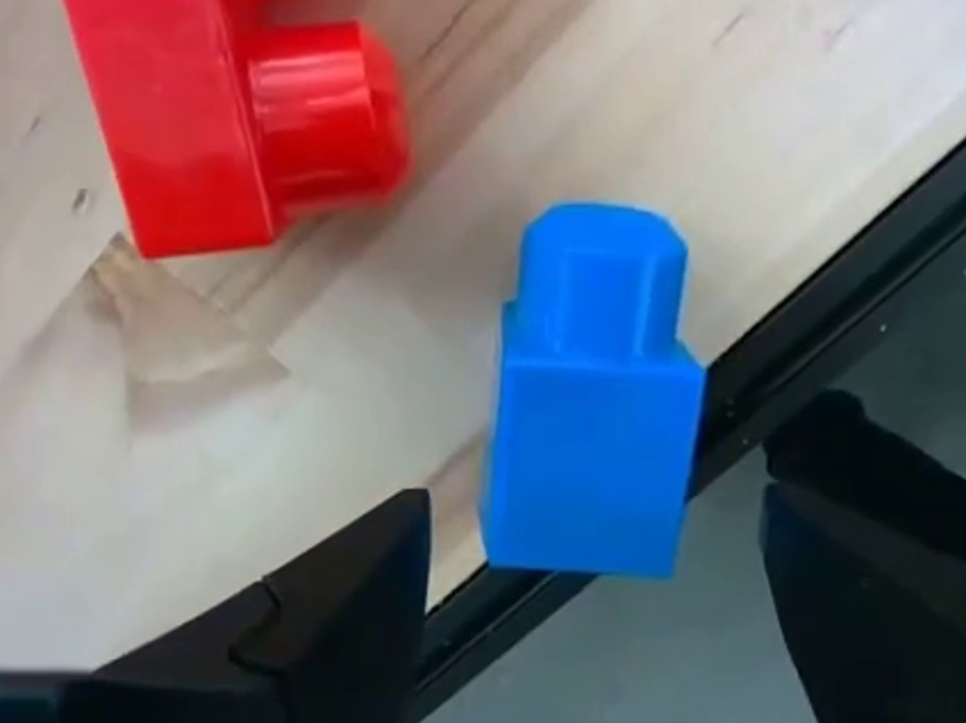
If the gripper moved sideways into the red block at column 248, row 107, which side of the gripper, right or left, would trail behind the contact, as the camera sees it?
Right

With pixel x growing to the right, is the x of the blue block at column 598, row 410 minus the x of the red block at column 248, row 107 negative or positive?
Positive

